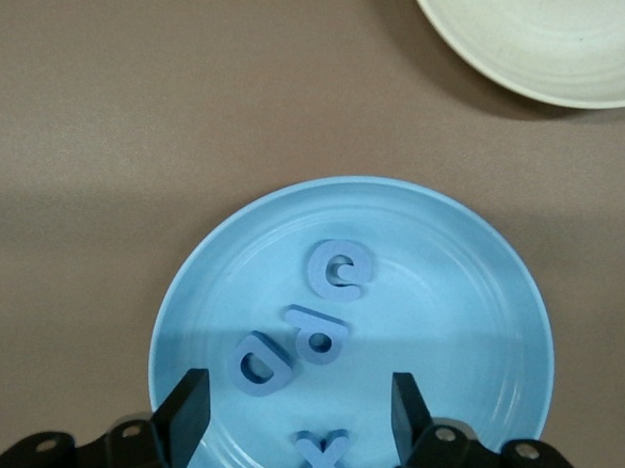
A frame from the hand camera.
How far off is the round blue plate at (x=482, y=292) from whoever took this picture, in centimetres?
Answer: 21 cm
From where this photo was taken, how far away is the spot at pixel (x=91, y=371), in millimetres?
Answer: 227 mm
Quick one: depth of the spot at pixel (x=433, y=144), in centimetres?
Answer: 21 cm
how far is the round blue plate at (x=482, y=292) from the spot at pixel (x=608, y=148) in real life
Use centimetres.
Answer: 10 cm
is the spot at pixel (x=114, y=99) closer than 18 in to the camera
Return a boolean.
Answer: true
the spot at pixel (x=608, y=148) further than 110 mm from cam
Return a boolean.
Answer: true
